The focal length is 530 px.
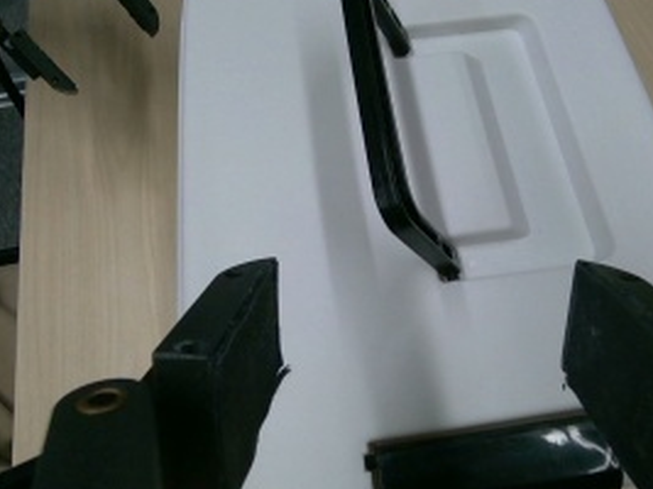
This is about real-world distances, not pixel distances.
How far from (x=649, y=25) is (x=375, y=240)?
1.187 ft

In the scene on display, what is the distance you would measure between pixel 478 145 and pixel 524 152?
0.02m

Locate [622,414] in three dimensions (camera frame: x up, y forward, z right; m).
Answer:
(-0.026, 0.078, 0.046)

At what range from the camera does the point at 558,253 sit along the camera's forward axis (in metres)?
0.17

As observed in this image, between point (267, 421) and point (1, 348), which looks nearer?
point (267, 421)

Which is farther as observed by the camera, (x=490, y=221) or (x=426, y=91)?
(x=426, y=91)

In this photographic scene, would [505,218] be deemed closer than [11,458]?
Yes

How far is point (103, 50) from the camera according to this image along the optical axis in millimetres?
425

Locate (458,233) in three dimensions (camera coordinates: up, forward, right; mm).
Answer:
(4, 175, 45)

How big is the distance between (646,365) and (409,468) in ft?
0.29

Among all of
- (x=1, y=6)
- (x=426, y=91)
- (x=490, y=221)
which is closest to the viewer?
(x=490, y=221)

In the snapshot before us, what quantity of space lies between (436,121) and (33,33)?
1.254 feet

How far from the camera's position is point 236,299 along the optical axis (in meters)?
0.08

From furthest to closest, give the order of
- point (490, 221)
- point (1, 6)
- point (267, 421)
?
point (1, 6) > point (490, 221) > point (267, 421)

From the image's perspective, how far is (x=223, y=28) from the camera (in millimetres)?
223

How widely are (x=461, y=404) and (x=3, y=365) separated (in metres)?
0.38

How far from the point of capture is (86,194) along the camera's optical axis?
1.214 feet

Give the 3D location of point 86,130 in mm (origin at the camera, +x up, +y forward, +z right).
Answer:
(80, 392, -168)

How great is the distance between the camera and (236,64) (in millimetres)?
213

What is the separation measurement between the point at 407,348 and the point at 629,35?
0.37 metres

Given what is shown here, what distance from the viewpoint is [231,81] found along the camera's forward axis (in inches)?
8.22

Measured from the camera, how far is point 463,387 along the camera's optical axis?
15.2 centimetres

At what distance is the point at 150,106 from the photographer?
39.6 cm
